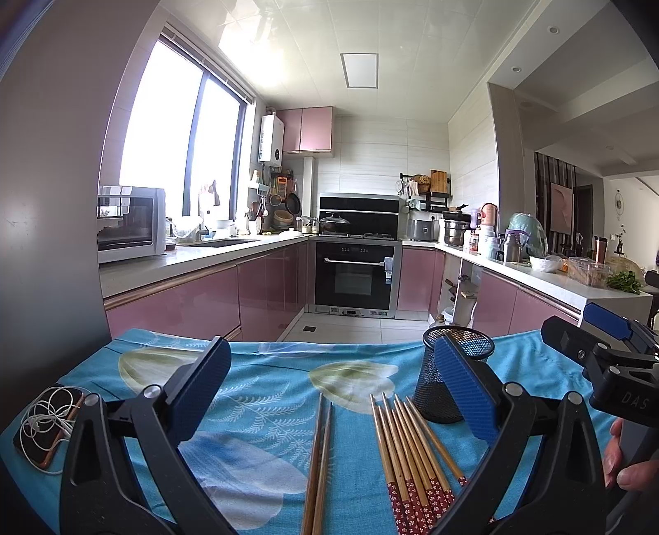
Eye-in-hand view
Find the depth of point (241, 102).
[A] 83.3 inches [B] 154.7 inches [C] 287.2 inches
[A] 83.3 inches

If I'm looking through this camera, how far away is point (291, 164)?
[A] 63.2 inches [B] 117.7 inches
[B] 117.7 inches

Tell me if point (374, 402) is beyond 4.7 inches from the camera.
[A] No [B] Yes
[B] Yes

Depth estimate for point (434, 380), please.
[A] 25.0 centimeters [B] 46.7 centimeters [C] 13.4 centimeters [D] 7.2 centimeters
[A] 25.0 centimeters

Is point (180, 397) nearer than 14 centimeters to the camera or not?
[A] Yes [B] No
[A] Yes

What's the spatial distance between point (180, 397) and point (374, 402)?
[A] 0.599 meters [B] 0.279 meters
[B] 0.279 meters

